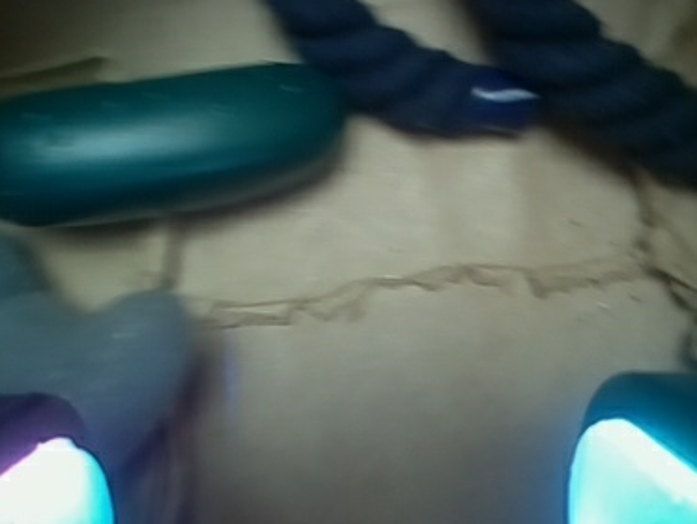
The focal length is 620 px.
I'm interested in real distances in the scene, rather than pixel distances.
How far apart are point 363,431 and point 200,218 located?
5.4 cm

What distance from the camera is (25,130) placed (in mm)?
103

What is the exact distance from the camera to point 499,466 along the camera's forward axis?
0.402 ft

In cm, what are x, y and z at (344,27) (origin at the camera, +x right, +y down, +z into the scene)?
(-0.1, -4.5, 11.7)

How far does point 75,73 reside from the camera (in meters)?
0.128

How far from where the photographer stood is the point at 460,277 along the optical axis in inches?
5.02

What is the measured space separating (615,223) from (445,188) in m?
0.035

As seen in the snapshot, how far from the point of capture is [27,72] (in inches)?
4.99

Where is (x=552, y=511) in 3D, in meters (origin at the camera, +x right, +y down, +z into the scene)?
(0.039, 0.048, 0.122)

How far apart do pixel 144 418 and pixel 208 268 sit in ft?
0.132

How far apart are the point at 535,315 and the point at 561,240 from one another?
1.6cm

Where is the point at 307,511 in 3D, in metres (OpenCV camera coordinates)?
(-0.008, 0.049, 0.122)

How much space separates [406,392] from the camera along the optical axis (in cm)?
12.5

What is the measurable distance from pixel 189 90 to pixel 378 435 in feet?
0.246

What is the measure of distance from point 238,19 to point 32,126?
0.167 feet

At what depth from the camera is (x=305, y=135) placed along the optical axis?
11.2cm

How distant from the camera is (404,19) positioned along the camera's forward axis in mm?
129

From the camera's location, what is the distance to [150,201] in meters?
0.110
